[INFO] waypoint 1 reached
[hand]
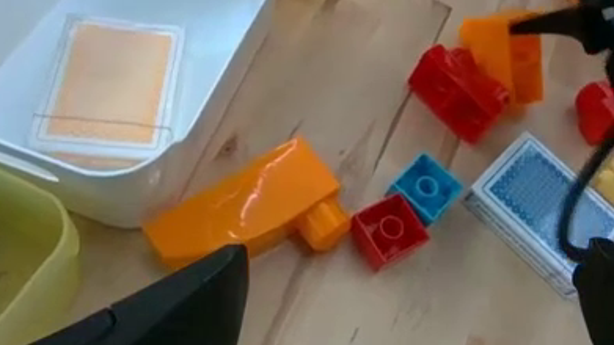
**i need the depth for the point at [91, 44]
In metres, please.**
0.302

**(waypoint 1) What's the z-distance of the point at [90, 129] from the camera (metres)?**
0.277

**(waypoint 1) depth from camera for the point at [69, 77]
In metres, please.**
0.292

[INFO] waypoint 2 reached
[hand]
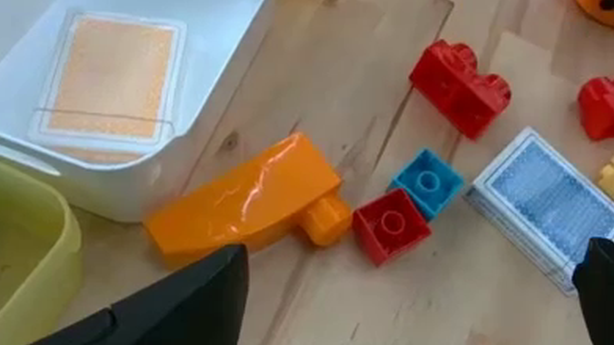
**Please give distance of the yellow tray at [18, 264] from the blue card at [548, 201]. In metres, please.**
0.291

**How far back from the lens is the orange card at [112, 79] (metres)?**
0.291

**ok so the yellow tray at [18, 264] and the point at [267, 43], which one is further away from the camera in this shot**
point at [267, 43]

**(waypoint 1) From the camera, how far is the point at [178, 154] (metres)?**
0.244

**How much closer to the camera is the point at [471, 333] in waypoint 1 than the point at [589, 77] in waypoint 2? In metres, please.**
0.101

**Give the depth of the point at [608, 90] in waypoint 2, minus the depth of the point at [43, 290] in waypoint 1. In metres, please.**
0.128

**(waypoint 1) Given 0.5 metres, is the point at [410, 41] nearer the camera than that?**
Yep.

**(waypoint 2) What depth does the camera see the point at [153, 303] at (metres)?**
0.080

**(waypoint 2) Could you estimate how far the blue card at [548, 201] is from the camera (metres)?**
0.299

